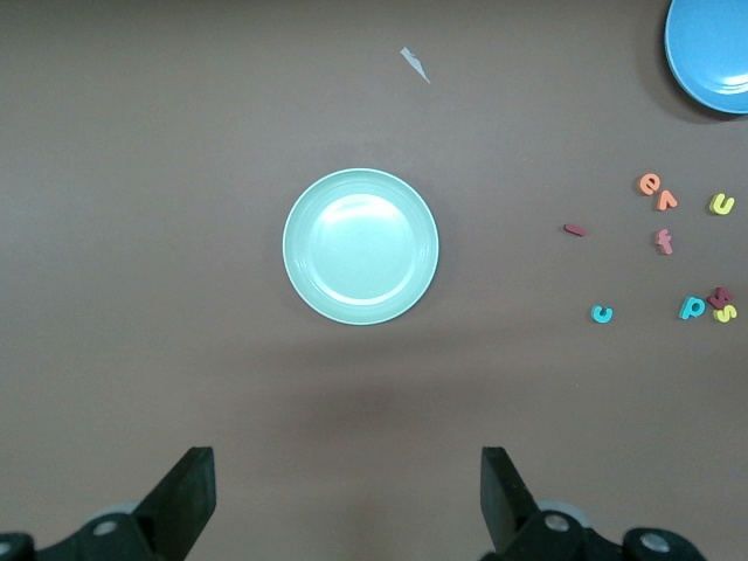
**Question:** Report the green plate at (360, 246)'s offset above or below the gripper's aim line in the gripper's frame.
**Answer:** up: 0.076 meters

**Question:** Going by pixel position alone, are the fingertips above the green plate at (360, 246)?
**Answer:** no

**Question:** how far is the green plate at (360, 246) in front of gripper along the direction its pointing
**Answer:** approx. 0.436 meters

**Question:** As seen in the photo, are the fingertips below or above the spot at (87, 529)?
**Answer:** above

